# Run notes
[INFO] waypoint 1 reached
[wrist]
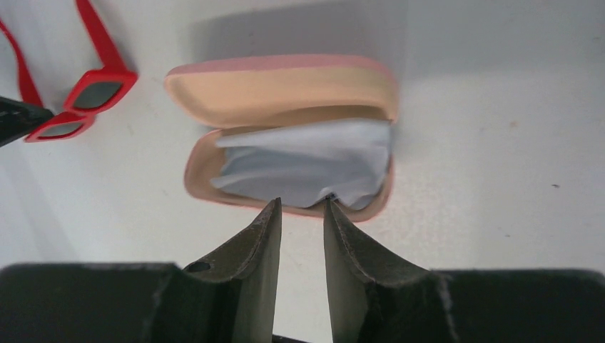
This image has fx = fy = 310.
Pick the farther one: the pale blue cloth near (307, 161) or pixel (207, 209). pixel (207, 209)
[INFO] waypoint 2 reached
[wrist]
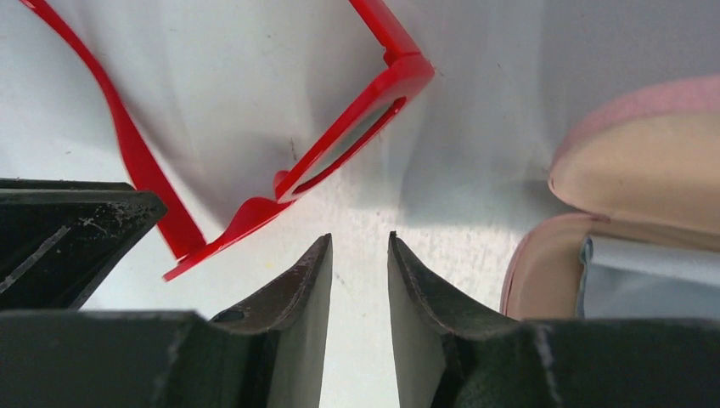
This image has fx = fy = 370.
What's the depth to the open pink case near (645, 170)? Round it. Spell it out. twelve centimetres
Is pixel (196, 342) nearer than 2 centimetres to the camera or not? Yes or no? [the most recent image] no
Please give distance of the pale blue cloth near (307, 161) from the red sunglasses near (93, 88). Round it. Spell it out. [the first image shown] twenty centimetres
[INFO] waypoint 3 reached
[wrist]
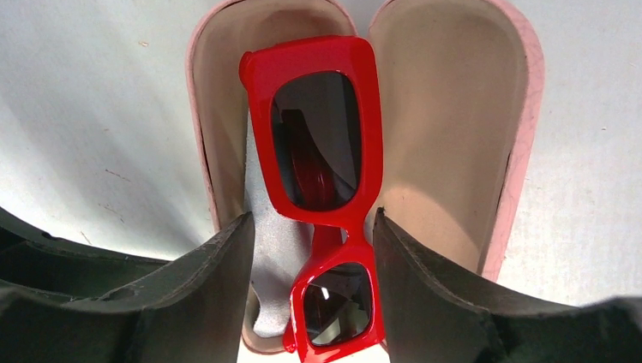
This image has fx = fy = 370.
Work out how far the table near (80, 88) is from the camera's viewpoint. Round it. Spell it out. eighteen centimetres
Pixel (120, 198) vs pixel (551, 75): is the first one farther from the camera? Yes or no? yes
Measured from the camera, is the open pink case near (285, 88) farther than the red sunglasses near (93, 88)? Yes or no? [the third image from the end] no
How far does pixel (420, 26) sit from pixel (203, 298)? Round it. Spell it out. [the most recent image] ten centimetres
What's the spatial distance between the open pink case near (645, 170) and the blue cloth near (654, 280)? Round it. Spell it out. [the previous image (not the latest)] four centimetres
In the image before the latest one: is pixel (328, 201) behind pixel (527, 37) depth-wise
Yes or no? yes
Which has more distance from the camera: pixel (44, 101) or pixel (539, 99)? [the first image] pixel (44, 101)
